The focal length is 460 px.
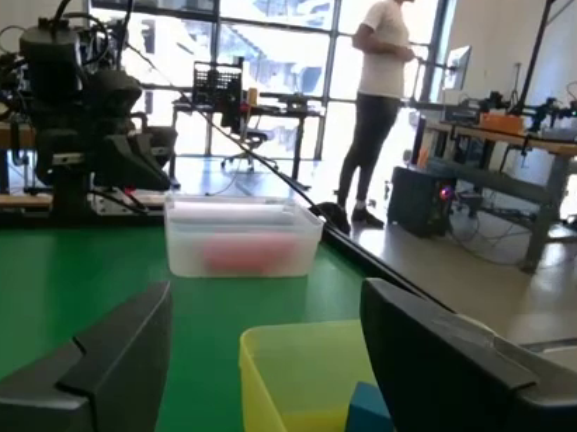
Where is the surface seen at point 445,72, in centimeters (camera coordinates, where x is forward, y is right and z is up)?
(423.3, 136.6, 126.5)

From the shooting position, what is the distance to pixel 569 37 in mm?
3789

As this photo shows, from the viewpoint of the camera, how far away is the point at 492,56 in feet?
13.561

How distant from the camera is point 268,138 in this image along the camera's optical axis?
451.5 centimetres

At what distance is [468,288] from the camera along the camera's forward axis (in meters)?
2.717

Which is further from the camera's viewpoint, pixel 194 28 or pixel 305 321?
pixel 194 28

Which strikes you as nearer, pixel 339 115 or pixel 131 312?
pixel 131 312

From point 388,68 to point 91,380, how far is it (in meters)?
3.121

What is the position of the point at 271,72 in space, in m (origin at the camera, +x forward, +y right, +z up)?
(4.668, -0.183, 1.451)

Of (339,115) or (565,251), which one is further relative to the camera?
(339,115)

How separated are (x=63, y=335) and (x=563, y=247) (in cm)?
391.0

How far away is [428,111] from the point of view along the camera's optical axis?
413.7cm

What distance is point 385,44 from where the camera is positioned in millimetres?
2892

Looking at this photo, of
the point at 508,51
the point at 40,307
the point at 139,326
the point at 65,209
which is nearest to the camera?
the point at 139,326

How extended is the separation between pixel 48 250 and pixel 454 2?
15.414ft

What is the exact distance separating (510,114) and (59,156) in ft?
11.758

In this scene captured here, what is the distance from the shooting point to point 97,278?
484 mm

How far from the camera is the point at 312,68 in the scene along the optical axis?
4795 mm

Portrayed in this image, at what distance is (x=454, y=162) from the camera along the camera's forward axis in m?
3.842

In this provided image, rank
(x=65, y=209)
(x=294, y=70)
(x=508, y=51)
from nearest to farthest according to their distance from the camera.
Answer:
(x=65, y=209)
(x=508, y=51)
(x=294, y=70)

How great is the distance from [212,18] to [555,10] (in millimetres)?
2866

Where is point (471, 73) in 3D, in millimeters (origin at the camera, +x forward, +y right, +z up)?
(4266, 1592, 1256)

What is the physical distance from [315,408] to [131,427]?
0.277 m
